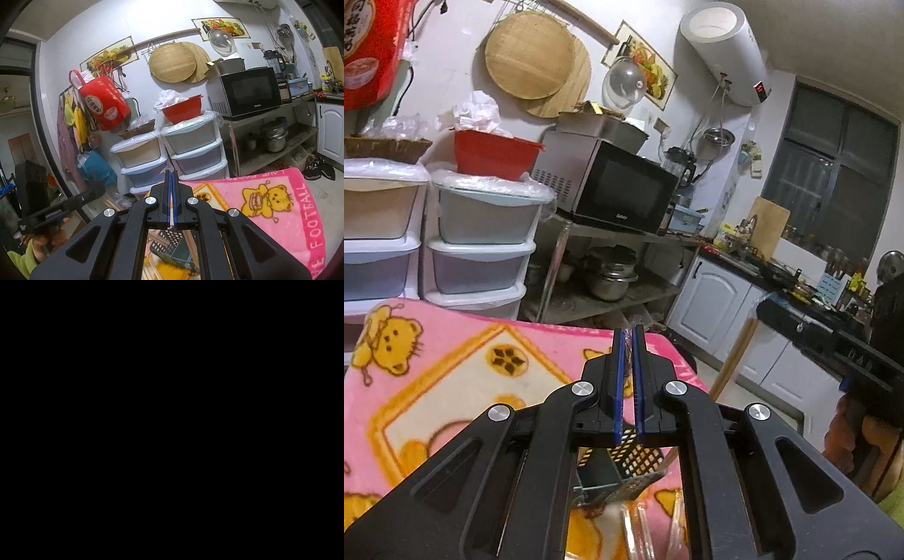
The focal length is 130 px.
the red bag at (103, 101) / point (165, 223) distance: 916 mm.
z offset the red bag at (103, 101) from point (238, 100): 111 mm.
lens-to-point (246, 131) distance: 1065 mm.
